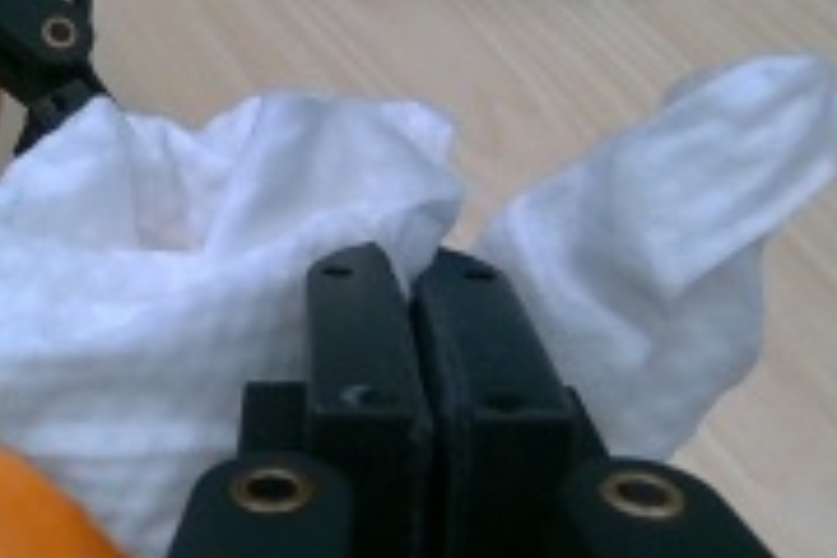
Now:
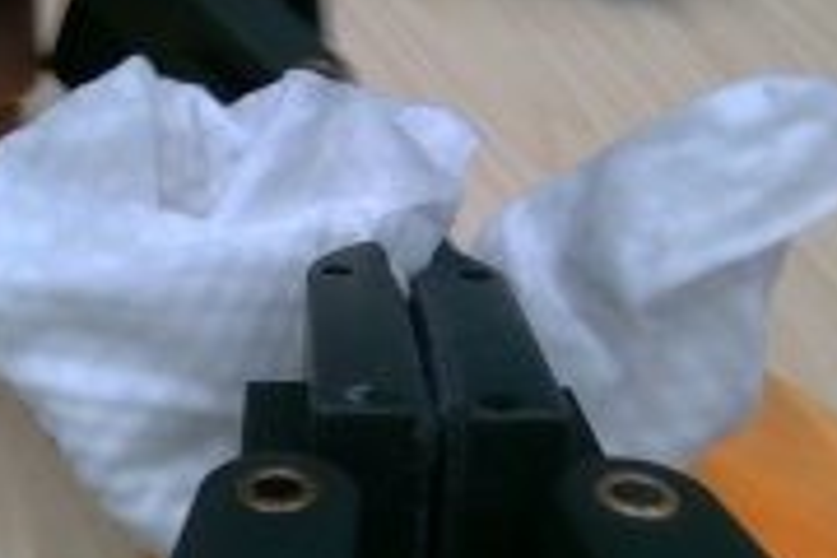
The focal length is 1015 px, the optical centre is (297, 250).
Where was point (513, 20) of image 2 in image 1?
[456, 11]
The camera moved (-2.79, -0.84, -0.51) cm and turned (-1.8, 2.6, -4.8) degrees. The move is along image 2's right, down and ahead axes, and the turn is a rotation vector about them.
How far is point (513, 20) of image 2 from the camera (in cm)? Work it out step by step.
Same point in image 1: (456, 11)
Lens distortion: small
With the camera's turn undone = (456, 11) rotated by (1.8, -2.6, 4.8) degrees = (431, -9)
Disparity in x = 431 − 513 = -82 px
Pixels from centre = 431 − 297 = 134 px
Depth = (focal length × move right − pixels from centre × move ahead) / disparity = (1015 × (-2.79) − 134 × (-0.51)) / (-82) = (-2831.85 − (-68.34)) / (-82) = -2763.51 / (-82) = 33.7 cm
